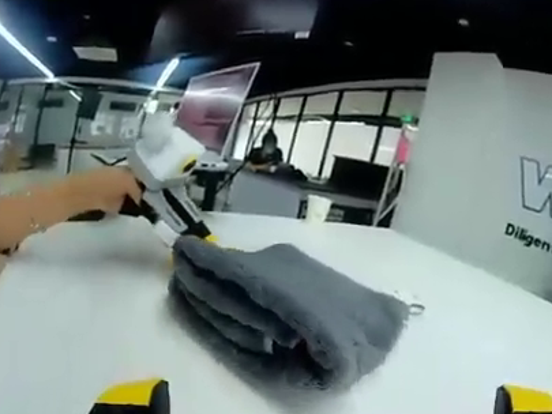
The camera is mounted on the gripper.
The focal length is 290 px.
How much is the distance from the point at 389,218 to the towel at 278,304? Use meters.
2.8
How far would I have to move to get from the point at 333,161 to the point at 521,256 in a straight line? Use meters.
3.2
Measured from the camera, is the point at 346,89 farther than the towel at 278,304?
Yes.
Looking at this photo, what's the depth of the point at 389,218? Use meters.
2.8
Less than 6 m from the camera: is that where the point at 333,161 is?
Yes.
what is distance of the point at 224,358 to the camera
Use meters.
0.2
